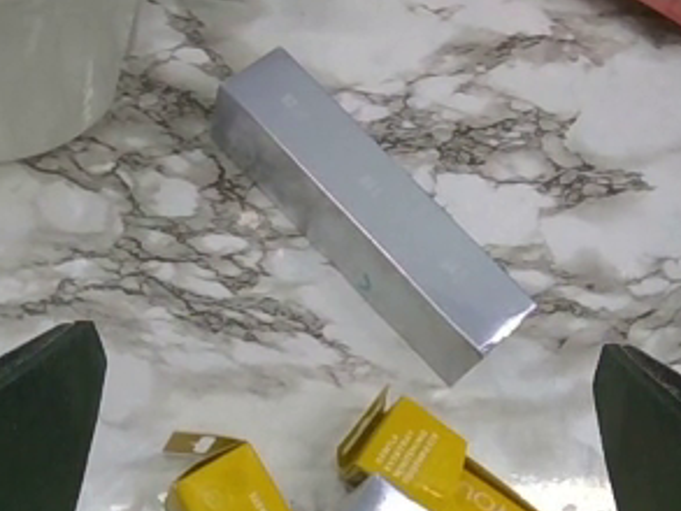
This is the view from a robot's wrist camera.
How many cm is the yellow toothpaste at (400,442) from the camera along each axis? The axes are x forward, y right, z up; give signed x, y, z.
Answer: (36.8, 0.9, -7.8)
